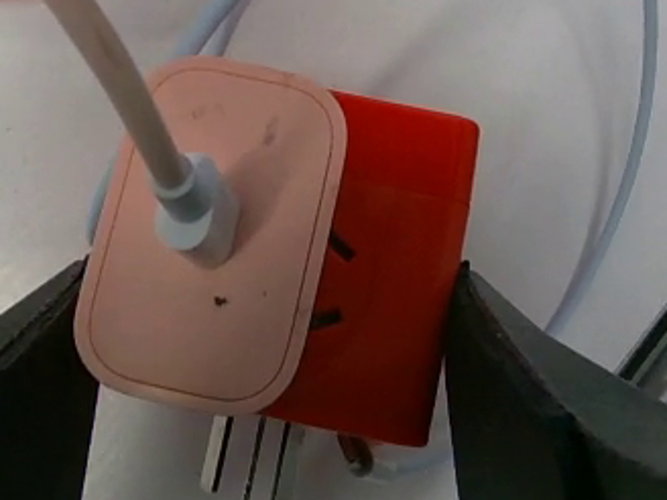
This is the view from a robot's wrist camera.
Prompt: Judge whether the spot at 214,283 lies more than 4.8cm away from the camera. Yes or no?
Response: Yes

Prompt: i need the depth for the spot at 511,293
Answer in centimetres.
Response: About 21.0cm

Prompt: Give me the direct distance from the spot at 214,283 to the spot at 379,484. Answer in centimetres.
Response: About 11.8cm

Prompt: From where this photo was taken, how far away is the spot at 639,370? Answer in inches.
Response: About 8.5in

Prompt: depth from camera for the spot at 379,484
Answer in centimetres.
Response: About 19.9cm

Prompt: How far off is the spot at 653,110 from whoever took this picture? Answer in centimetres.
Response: About 22.2cm

